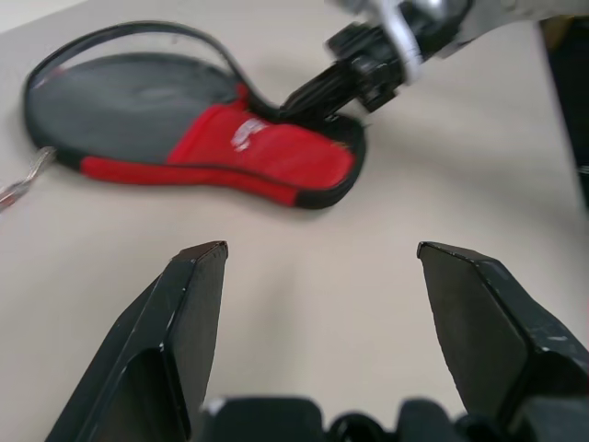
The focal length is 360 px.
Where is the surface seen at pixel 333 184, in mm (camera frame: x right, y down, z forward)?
(27, -27, 252)

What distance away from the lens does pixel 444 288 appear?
0.089m

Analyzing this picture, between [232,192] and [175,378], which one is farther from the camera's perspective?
[232,192]

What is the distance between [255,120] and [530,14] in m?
0.215

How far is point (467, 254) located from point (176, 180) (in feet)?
0.683

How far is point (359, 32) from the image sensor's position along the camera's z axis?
0.258 metres

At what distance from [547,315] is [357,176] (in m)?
0.213

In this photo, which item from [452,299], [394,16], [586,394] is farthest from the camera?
[394,16]

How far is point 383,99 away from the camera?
28.0 cm

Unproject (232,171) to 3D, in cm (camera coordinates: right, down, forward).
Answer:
(-4.3, -3.6, 25.2)

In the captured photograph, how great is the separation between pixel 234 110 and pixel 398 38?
13.3 centimetres

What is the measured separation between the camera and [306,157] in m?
0.265

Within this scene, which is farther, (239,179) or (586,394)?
(239,179)

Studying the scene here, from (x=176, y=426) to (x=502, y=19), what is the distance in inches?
12.85

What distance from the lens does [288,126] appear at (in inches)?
11.10

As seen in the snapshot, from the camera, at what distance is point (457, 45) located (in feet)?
0.946

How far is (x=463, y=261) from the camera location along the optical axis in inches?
3.13

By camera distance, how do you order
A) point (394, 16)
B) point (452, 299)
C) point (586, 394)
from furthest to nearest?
1. point (394, 16)
2. point (452, 299)
3. point (586, 394)

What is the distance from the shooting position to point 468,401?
0.074 m

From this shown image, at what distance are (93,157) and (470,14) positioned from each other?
287 millimetres

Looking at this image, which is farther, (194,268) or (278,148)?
(278,148)

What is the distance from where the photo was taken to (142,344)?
0.059 meters

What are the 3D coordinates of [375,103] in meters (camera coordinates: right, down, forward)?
(0.064, -0.094, 0.282)
